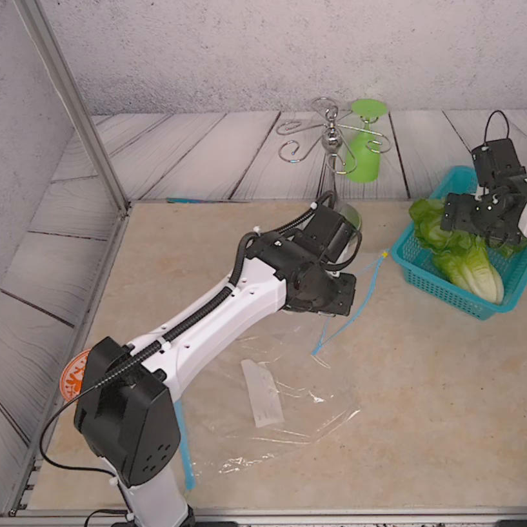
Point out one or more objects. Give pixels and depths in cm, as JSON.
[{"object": "green plastic cup", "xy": [362, 155], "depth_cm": 108.3}]
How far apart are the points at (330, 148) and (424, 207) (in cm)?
23.4
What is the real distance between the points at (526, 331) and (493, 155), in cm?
44.4
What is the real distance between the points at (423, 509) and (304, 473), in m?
0.20
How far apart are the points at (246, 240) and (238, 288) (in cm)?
7.7
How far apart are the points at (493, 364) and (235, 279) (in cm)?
62.1
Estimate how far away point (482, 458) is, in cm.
83.8
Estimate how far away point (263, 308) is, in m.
0.56
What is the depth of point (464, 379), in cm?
93.3
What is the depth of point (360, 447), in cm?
85.0
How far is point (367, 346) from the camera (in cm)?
98.0
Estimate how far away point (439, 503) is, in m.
0.79
